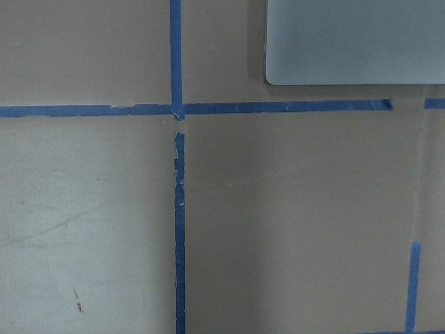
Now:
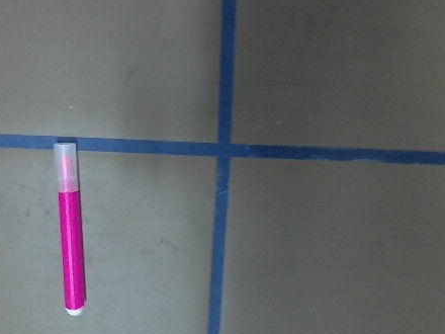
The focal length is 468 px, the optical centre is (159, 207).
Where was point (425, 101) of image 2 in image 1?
[73, 66]
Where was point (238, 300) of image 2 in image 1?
out of view
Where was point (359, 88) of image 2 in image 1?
[18, 58]
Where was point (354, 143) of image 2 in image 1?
[23, 102]
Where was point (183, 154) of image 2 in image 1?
out of view
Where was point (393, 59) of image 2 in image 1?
[41, 34]
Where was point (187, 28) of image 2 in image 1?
out of view
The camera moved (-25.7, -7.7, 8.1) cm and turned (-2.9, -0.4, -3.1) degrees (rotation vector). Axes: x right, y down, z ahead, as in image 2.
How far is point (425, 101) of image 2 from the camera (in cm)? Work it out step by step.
Same point in image 1: (73, 66)
Lens distortion: small
Corrected for the turn = (73, 66) rotated by (2.9, 0.4, 3.1) degrees = (83, 35)
Parallax in x = 83 - 425 = -342 px
Pixels from centre = 83 - 159 = -76 px
Depth = (focal length * move right - pixels from centre * move ahead) / parallax = (468 * (-25.7) - (-76) * 8.1) / (-342) = (-12027.6 - (-615.6)) / (-342) = -11412 / (-342) = 33.4 cm
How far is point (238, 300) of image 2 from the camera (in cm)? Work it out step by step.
Same point in image 1: out of view, so can't triangulate
Estimated depth ≈ 36.6 cm
